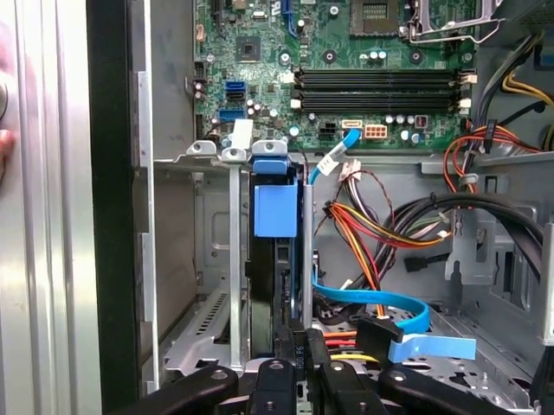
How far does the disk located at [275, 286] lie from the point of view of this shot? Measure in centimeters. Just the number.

18.0

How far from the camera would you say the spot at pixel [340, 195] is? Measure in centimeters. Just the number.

31.8

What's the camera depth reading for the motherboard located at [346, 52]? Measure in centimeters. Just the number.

29.9

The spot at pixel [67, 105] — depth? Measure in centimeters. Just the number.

33.2

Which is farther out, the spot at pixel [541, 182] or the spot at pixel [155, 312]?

spot at pixel [541, 182]

